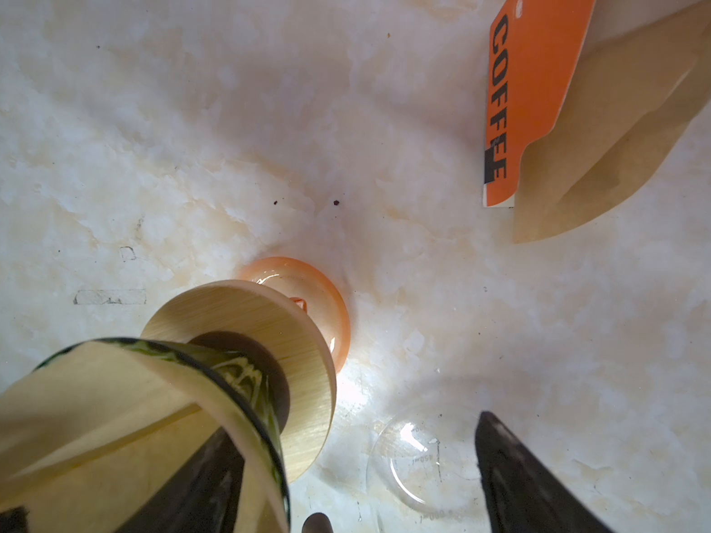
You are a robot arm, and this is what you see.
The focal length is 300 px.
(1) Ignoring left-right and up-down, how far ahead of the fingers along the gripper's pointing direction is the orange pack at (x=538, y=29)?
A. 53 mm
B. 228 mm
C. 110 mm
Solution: C
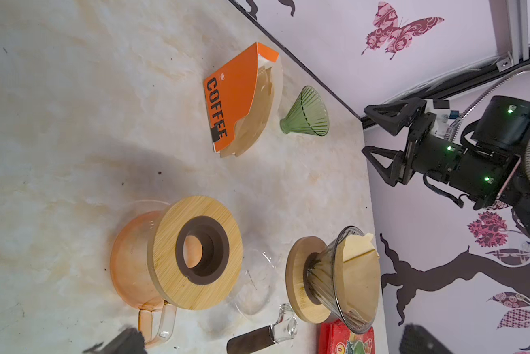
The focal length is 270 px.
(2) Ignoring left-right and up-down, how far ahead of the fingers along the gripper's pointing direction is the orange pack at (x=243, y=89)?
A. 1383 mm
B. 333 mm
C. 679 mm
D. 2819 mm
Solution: B
